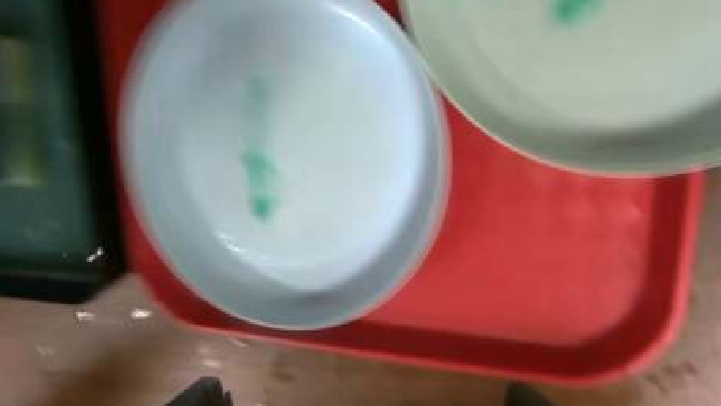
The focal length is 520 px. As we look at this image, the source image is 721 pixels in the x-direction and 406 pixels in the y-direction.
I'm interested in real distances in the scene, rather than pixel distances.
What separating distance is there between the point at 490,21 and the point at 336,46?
77mm

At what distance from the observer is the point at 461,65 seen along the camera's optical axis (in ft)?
0.808

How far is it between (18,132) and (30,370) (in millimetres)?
189

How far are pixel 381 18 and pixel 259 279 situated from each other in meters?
0.160

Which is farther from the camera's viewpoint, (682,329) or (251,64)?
(251,64)

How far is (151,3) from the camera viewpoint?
0.981 feet

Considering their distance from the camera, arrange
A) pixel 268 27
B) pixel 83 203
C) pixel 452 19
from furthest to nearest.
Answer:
pixel 83 203, pixel 268 27, pixel 452 19

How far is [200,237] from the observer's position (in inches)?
12.16

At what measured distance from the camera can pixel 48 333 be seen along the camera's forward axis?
38.4 cm

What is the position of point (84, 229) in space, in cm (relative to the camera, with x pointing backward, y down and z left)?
(-34.7, 1.8, 18.7)

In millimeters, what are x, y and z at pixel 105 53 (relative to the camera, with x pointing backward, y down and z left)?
(-297, -86, 147)

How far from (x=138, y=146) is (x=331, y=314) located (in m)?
0.149

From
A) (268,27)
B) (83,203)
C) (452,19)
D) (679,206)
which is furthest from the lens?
(83,203)

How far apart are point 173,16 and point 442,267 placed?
0.652ft

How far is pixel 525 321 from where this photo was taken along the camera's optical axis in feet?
0.848

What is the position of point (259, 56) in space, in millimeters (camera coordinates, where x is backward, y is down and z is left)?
(-282, -80, 55)

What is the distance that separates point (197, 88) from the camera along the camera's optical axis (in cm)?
29.6

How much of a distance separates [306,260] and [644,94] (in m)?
0.188

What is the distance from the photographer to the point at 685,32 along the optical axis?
0.216m

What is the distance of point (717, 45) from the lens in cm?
21.2

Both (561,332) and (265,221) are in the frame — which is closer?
(561,332)

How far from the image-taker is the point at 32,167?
352 millimetres
